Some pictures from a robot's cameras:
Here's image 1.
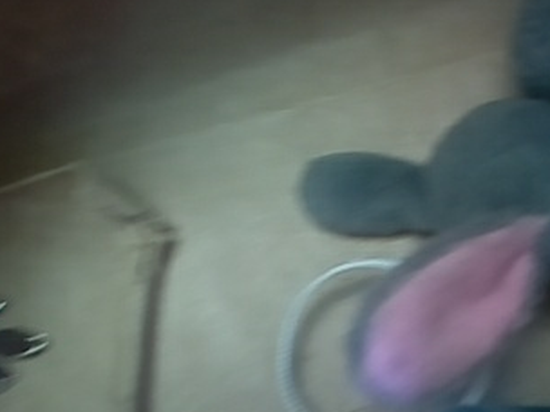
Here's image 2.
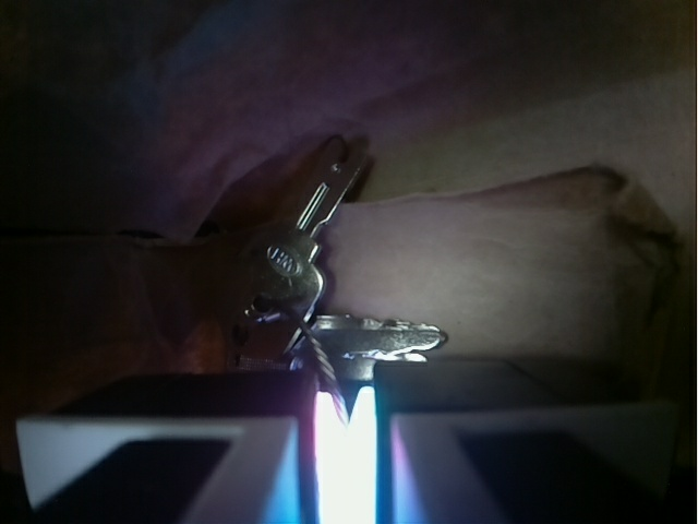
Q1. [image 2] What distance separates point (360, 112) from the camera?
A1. 6.7 cm.

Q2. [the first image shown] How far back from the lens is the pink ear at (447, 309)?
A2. 7.4 cm.

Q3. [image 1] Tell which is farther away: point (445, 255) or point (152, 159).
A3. Point (152, 159).

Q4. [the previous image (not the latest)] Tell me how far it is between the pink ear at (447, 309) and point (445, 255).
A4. 0.6 cm.

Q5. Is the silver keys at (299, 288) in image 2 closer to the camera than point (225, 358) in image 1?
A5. Yes.

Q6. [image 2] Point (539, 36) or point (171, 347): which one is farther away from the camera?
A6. Point (171, 347).

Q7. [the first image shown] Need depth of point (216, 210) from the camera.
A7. 11.9 cm.

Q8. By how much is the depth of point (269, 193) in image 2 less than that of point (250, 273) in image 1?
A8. 4.0 cm.

